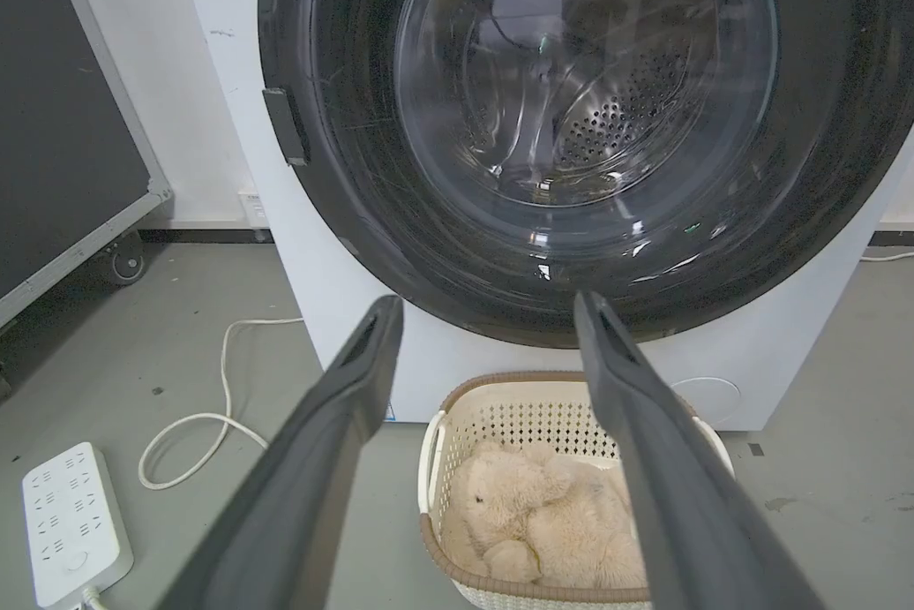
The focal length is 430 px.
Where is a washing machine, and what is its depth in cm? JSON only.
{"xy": [529, 136], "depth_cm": 41.6}
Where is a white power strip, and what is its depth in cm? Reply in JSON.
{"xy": [75, 527], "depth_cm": 52.7}
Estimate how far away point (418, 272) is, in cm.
42.1
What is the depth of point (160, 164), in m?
1.019
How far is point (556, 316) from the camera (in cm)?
43.6
